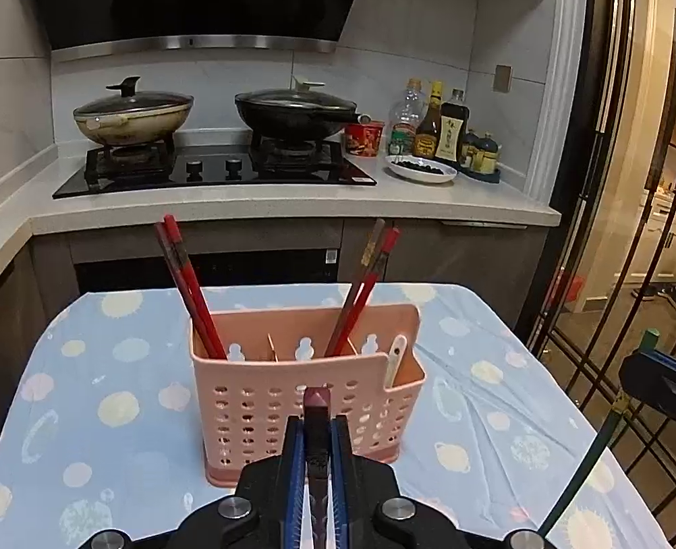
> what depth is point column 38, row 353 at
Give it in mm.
Around 424 millimeters.
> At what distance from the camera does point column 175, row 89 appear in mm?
1161 millimeters or so.
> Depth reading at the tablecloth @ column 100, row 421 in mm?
About 355 millimeters.
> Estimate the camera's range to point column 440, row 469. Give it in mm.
Roughly 369 millimeters from the viewpoint.
